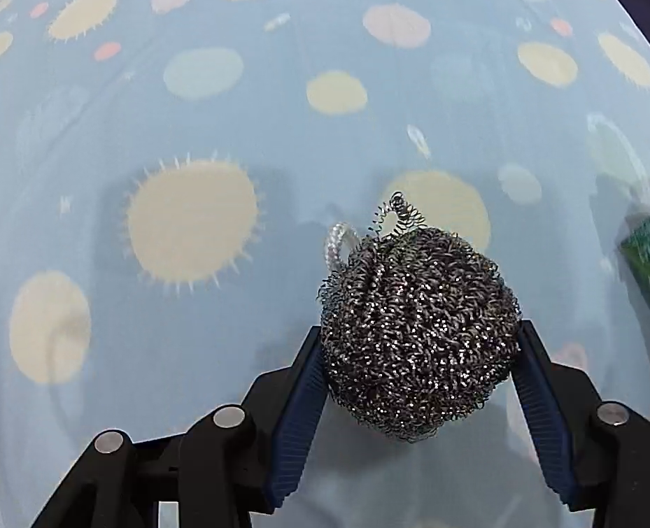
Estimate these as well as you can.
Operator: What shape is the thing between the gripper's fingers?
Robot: It is roughly round, like a ball.
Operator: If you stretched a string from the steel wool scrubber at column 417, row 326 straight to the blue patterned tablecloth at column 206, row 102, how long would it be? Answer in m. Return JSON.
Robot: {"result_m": 0.178}
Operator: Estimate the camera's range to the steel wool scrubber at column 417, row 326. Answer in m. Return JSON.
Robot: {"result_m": 0.096}
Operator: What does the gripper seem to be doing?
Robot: Grasping a metal scrubber
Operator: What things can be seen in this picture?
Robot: A metal scrubber, two gripper fingers, a patterned cloth and part of a green object
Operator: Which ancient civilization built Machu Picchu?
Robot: Machu Picchu was built by the Inca.
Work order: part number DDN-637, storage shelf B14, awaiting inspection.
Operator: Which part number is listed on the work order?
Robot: The part number listed is DDN-637.
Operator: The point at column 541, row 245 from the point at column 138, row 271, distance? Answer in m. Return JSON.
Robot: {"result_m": 0.181}
